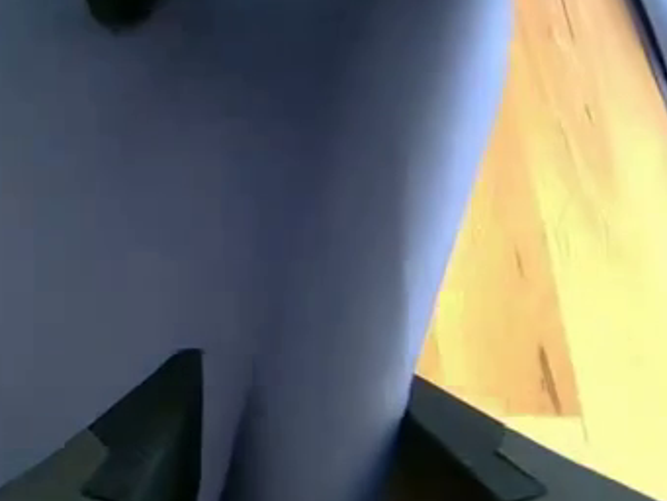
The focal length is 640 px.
How far is point x=566, y=466 away from point x=32, y=28?
[1] 14.9 cm
[2] 9.8 cm
[3] 6.5 cm
-> 1
Estimate the camera's range to point x=163, y=102.
[1] 26.1 cm
[2] 14.7 cm
-> 2
What's the distance from my viewpoint to point x=454, y=474?
[1] 4.5 cm
[2] 7.1 cm
-> 2
the camera and point x=566, y=466 more than 10 cm apart?
[1] No
[2] Yes
-> 1
what is distance of point x=409, y=237 to the camera
[1] 8.4 cm
[2] 2.7 cm
[3] 4.8 cm
-> 1
distance camera point x=32, y=28
[1] 14.9 cm
[2] 5.6 cm
[3] 9.1 cm
-> 1
how far away is point x=94, y=237 from the camera in this shot
[1] 13.4 cm
[2] 8.6 cm
-> 1
Check: point x=38, y=417 nearer than 9 cm to camera?
[1] Yes
[2] No
-> 2
